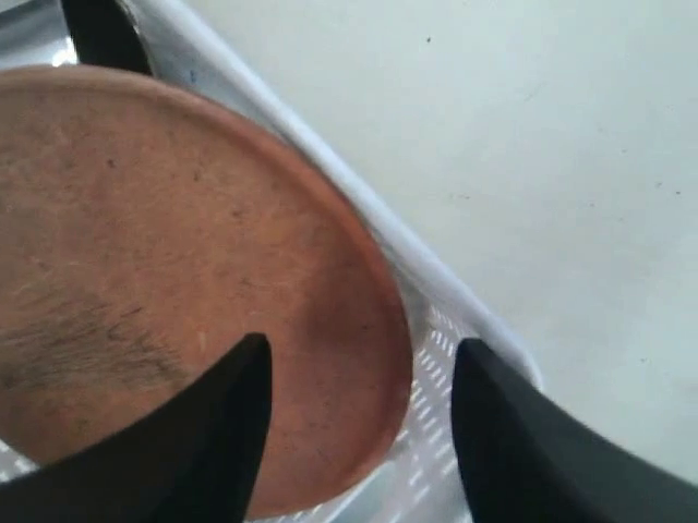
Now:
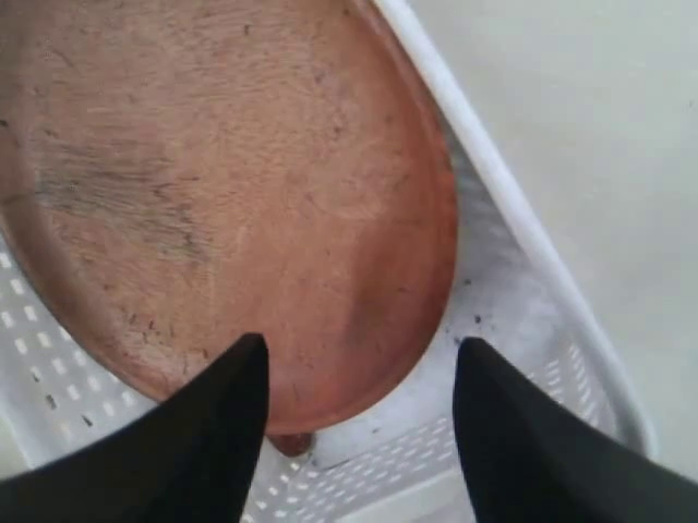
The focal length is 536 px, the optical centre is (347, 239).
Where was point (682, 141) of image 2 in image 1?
[446, 229]
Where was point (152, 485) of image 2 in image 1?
on the gripper
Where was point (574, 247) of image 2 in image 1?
hidden
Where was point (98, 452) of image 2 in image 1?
on the gripper
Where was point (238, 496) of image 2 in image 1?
on the gripper
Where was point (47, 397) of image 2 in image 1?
out of view
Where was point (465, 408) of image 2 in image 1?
on the gripper
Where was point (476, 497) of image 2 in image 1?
on the gripper
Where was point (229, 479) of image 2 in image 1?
on the gripper
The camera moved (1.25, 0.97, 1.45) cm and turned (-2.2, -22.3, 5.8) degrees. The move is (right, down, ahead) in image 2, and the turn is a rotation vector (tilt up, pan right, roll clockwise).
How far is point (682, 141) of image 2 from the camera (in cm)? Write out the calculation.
Same point in image 1: (446, 229)
Lens distortion: small
With the camera's turn undone = (446, 229) rotated by (2.2, 22.3, -5.8) degrees = (689, 181)
Shift in y = 181 - 141 = 40 px
Pixels from centre = 181 - 239 = -58 px
Depth = (focal length * move down - pixels from centre * move ahead) / shift = (536 * 0.97 - (-58) * 1.45) / 40 = (519.92 - (-84.1)) / 40 = 604.02 / 40 = 15.1 cm
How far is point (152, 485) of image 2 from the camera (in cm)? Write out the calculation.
Same point in image 1: it moves with the camera, so can't triangulate
Estimated depth ≈ 6.0 cm
